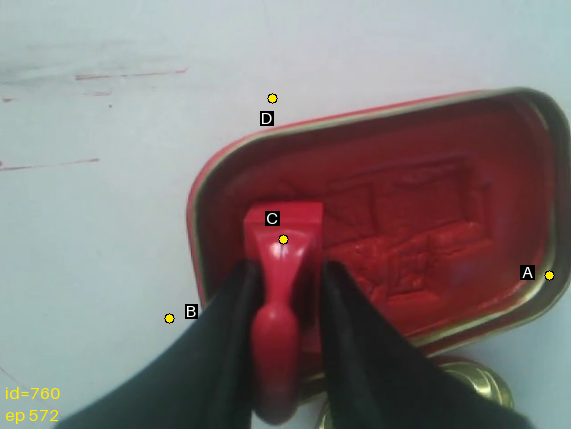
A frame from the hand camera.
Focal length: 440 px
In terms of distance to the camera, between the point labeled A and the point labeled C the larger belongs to the point labeled A.
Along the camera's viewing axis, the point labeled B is 0.18 metres out.
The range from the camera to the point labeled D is 0.16 metres.
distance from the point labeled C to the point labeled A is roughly 0.12 metres
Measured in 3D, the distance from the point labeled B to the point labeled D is 0.10 metres.
